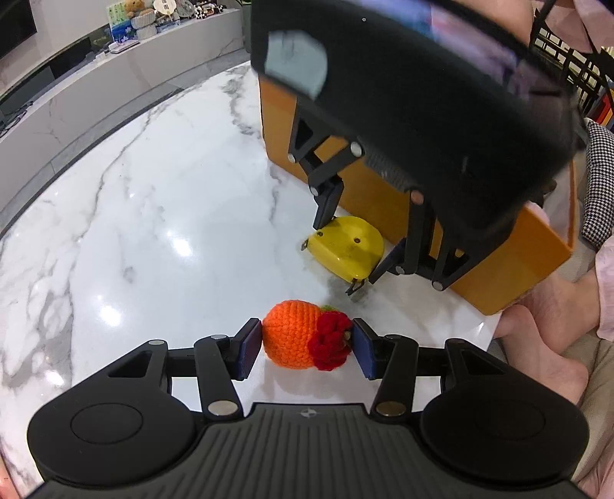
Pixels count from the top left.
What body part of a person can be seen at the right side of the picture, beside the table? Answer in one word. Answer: Feet
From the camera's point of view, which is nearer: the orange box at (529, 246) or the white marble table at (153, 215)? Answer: orange box
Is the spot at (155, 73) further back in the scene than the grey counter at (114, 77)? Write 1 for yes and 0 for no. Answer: 1
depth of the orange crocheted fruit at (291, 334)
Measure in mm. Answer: 133
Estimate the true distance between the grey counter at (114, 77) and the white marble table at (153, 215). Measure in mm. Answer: 1378
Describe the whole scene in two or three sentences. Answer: Two black grippers are working over a white surface with grey marble veining, one near the bottom of the view around a round orange item with a red part, the other above it near a small yellow item. A yellow-orange box stands behind the upper gripper, and someone's bare feet are visible at the right. A ledge with assorted small items runs across the upper left.
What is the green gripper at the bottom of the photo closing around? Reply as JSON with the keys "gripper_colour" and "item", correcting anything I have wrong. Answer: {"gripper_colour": "black, not green", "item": "a round orange object with a red part"}
